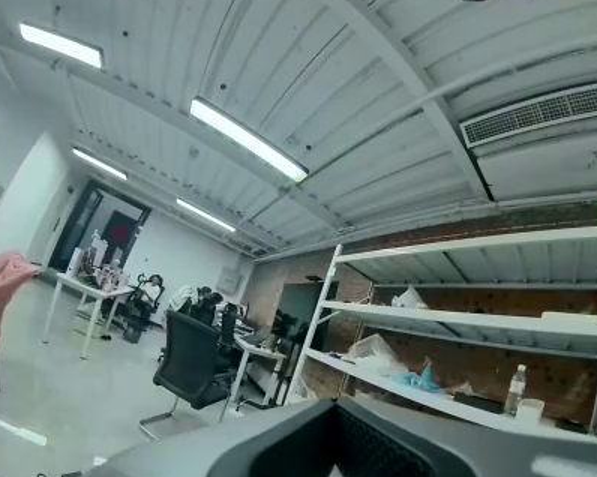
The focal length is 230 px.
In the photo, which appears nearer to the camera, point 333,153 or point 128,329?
point 333,153

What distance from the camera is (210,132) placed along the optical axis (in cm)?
244.1

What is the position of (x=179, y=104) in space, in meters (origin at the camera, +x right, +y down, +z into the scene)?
(-1.258, -1.446, 2.180)

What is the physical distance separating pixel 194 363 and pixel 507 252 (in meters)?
2.012

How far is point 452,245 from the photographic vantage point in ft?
3.502

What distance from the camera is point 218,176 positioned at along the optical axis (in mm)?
3265

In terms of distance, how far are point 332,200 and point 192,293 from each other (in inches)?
88.15

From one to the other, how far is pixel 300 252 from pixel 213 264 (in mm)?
2159

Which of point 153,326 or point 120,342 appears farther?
point 153,326

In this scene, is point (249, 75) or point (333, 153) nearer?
point (249, 75)

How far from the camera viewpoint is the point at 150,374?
2.043 meters

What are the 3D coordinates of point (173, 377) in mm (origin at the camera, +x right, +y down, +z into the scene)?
(-916, 937, 1315)

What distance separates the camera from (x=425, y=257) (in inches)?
50.41

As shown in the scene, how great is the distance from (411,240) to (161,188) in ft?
12.904

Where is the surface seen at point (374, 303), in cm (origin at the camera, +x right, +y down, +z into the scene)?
(72.1, 61.2, 200.4)

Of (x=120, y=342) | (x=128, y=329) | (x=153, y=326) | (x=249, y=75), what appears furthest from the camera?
(x=153, y=326)

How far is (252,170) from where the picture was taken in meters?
2.618

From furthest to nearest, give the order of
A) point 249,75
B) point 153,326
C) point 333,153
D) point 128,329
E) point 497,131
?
point 153,326 → point 128,329 → point 333,153 → point 249,75 → point 497,131

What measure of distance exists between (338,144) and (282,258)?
2587 mm

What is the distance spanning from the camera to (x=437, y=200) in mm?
2139

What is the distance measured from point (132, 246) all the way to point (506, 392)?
18.994ft

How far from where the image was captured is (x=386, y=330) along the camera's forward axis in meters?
1.736

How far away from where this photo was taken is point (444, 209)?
174.1 centimetres
